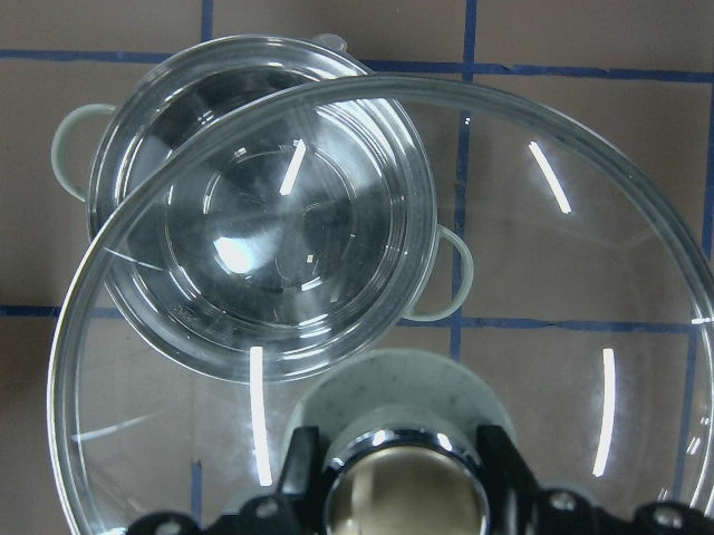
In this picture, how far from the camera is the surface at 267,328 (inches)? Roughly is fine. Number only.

16

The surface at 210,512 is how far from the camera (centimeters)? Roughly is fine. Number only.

50

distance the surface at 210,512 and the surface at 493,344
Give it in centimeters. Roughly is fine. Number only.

32

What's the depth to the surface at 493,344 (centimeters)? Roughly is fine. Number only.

50

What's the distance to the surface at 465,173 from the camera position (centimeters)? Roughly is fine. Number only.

48

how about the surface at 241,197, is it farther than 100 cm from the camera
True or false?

false

